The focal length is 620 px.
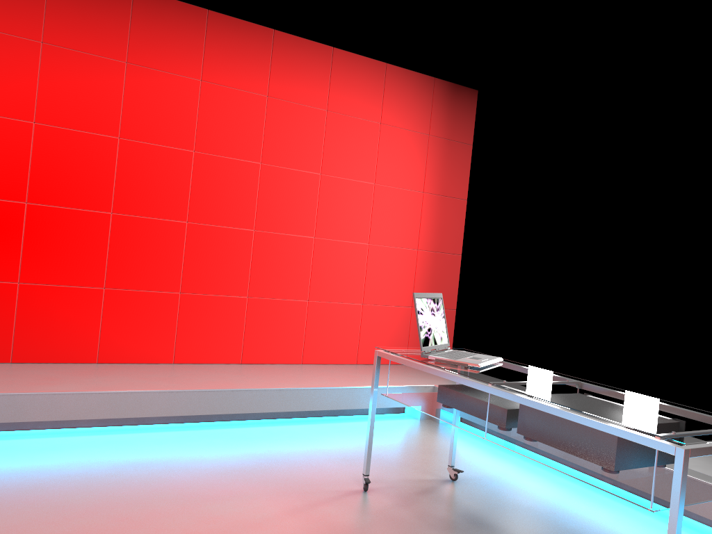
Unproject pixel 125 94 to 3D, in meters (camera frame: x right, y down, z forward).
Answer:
(-1.52, -1.14, 4.08)

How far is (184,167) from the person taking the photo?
4.30 meters

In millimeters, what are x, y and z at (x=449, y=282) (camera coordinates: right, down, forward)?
(840, 140, 5537)

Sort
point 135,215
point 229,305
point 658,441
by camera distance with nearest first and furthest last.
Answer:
point 658,441
point 135,215
point 229,305

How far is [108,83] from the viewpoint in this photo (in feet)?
13.2

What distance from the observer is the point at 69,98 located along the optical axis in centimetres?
391

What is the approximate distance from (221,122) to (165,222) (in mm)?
825

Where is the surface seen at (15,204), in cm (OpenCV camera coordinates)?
(-209, -39, 379)

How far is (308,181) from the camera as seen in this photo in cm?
478

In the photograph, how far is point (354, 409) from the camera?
14.4ft

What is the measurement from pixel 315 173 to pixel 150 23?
154 centimetres

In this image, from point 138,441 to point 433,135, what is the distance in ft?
11.3

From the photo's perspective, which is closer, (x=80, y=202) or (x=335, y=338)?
(x=80, y=202)

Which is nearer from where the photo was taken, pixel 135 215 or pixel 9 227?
pixel 9 227

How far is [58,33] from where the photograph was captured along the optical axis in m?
3.86

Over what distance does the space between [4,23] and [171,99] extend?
1045 mm

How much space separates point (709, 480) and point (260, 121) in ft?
11.9

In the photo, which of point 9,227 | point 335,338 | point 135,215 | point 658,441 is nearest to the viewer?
point 658,441

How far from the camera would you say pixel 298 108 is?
185 inches

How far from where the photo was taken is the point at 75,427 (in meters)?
3.48

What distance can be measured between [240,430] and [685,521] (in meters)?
2.43

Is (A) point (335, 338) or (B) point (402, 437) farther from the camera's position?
(A) point (335, 338)

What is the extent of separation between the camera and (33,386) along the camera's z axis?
3.30 meters
